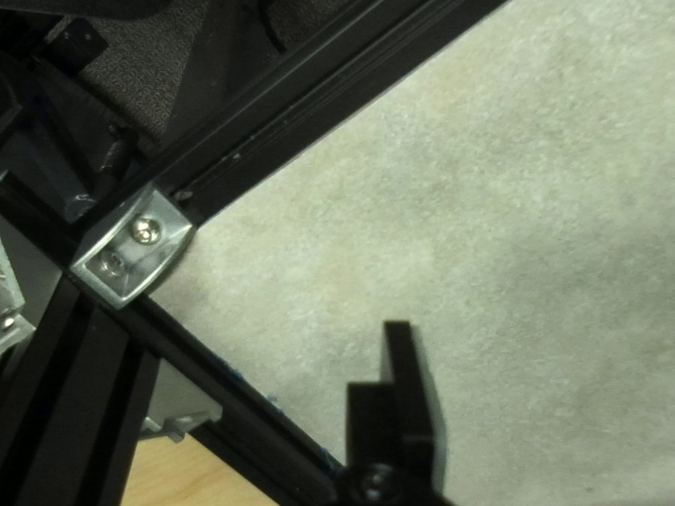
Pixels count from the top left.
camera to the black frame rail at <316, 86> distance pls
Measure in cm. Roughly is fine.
21 centimeters
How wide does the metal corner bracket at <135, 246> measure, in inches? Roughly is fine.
1 inch
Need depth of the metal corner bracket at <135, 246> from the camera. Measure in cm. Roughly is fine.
23 centimeters
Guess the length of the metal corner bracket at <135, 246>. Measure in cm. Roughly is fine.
3 centimeters
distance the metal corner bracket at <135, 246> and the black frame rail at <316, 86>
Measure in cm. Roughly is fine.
7 centimeters
